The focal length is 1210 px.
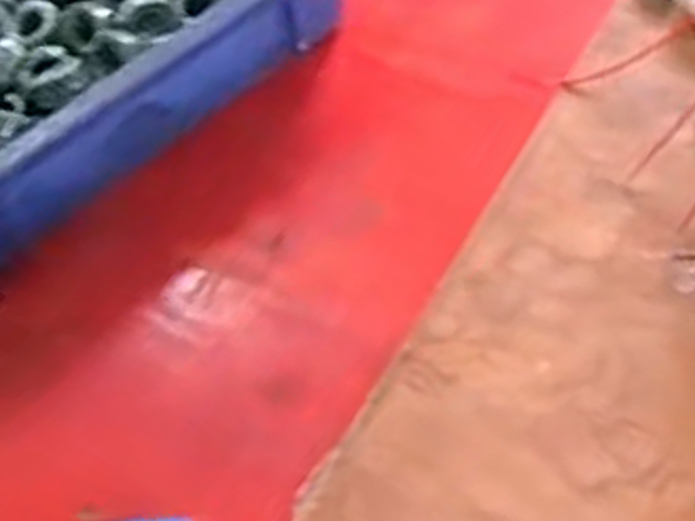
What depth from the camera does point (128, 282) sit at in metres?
0.62

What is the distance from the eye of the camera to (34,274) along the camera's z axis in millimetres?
630

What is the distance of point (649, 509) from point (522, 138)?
0.668 ft

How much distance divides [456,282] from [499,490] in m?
0.10

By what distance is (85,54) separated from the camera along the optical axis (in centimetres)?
64.7

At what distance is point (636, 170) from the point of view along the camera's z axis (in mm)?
594

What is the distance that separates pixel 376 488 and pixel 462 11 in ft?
0.94

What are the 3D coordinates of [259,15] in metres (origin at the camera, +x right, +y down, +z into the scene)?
(-0.043, -0.125, 0.619)

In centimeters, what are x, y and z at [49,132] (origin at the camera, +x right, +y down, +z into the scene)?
(-13.5, -6.0, 58.0)

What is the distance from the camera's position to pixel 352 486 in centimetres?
53.1

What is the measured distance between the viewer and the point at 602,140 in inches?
24.03

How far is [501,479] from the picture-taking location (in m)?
0.53

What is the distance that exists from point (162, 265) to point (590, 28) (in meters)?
0.26

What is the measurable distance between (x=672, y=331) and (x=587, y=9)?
0.685ft

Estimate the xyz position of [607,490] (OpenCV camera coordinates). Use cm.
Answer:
(11.2, 9.8, 51.9)

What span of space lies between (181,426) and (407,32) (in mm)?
250

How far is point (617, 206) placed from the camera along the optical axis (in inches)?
23.12

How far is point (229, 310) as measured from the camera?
1.991ft
